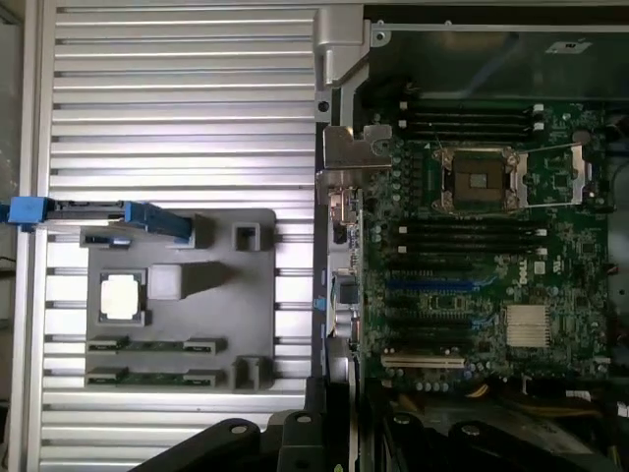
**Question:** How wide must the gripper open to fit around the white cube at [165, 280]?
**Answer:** That'd be about 2.8 centimetres.

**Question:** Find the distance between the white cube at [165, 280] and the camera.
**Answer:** Estimated at 30.3 centimetres.

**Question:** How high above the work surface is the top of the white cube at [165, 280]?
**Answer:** It reaches 14.5 centimetres.

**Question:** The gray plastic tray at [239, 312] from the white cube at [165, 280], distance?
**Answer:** Estimated: 14.8 centimetres.

